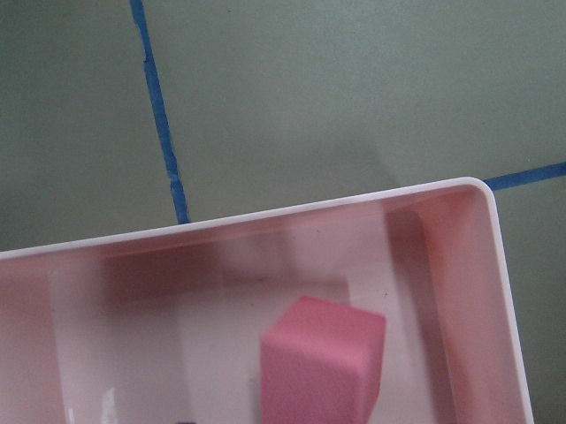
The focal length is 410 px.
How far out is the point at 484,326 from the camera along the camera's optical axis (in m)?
0.244

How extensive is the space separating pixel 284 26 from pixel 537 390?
350mm

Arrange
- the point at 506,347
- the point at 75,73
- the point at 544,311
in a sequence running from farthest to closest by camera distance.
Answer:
the point at 75,73
the point at 544,311
the point at 506,347

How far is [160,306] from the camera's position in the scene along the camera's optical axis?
0.329 m

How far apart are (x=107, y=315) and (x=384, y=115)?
10.87 inches

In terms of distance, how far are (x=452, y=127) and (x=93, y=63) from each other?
0.990 feet

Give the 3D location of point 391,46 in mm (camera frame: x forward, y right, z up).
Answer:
(332, 87, 134)

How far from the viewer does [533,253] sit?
31.8 centimetres

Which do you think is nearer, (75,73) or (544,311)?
(544,311)

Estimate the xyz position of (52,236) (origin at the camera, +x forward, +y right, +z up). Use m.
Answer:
(0.339, -0.192, -0.021)

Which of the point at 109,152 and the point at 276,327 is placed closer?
the point at 276,327

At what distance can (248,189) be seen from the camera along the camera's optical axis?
0.333m

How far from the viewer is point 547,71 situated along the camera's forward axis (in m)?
0.324

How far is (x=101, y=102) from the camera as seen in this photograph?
13.51 inches

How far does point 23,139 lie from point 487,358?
387 millimetres

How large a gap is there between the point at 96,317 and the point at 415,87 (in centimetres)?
31.7

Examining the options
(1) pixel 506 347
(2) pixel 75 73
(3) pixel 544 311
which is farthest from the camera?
(2) pixel 75 73

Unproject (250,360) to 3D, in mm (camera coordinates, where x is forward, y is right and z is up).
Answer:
(323, -26, -119)

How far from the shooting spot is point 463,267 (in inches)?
10.22

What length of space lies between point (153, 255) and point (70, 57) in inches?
7.23

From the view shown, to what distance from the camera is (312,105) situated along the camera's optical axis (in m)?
0.333

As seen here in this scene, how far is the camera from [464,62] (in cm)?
32.8

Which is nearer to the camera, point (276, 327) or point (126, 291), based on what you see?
point (276, 327)
